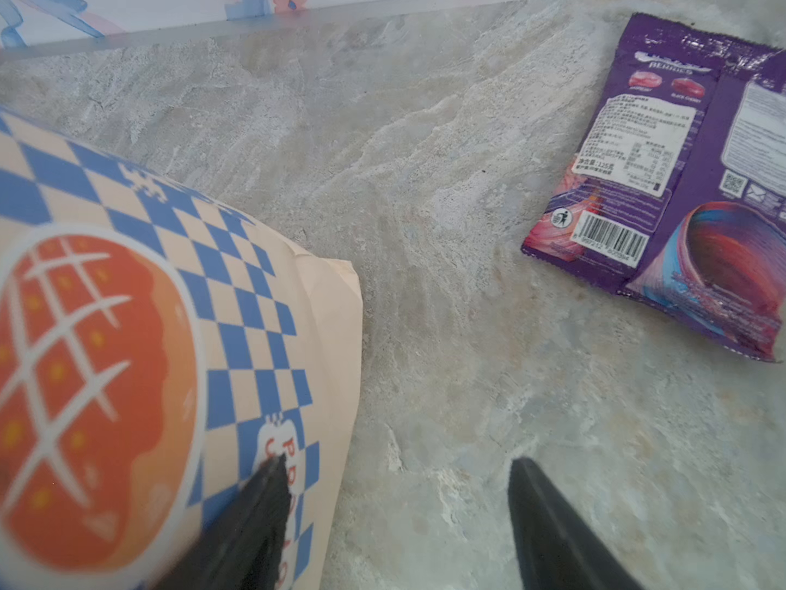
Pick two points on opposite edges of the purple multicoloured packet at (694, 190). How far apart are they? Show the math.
True span ≈ 16.9 cm
Endpoints: (647, 303), (757, 44)
Span in the image = √((757 - 647)² + (303 - 44)²) = 281 px
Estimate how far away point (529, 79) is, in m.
0.273
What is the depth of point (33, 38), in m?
0.425
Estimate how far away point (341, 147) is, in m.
0.287
